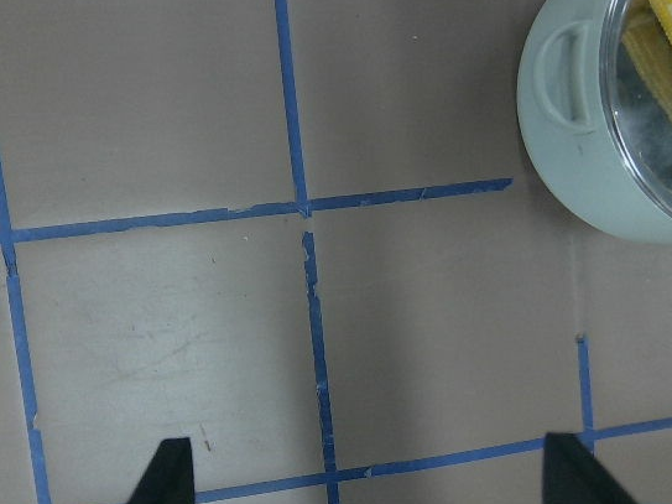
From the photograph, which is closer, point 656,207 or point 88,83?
point 656,207

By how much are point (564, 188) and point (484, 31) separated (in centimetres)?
15.2

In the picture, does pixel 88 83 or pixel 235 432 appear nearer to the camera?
pixel 88 83

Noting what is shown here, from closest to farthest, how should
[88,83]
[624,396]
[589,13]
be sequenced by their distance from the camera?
[589,13]
[88,83]
[624,396]

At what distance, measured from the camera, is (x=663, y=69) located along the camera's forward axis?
1.528 ft

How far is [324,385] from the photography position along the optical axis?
0.50m

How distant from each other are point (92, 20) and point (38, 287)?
0.22 m

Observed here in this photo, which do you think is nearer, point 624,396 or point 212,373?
point 212,373

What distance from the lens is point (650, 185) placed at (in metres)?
0.38

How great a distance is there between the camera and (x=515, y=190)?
0.51m

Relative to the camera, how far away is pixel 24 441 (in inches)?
18.52

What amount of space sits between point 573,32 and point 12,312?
47.2cm

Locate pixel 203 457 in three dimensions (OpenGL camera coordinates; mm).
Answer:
(-114, -176, -492)

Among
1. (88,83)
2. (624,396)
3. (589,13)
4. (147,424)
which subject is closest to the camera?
(589,13)

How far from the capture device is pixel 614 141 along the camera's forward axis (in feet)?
1.23

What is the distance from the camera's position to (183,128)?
1.522ft

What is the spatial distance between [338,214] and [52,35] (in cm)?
27.0

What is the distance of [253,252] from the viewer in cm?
48.1

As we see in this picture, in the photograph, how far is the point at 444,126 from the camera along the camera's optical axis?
0.49 meters

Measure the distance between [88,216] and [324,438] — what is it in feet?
0.90

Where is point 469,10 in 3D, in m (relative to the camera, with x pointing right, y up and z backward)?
(0.114, 0.205, -0.485)

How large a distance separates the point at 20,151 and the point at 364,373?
338 mm

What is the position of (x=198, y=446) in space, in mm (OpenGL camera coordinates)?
(-118, -166, -490)
